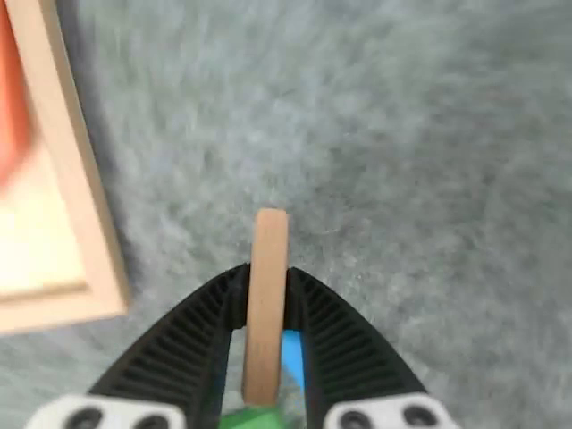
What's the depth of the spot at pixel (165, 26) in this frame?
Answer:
I'd estimate 12.6 centimeters.
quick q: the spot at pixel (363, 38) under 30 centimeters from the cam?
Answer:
Yes
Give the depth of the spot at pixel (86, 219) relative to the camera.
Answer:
About 13.4 centimeters.
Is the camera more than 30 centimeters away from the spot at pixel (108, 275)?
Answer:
No
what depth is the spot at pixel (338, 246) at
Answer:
Around 14.7 centimeters.
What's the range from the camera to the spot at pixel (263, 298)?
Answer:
11.2 centimeters from the camera.
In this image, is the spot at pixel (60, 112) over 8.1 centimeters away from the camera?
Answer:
Yes
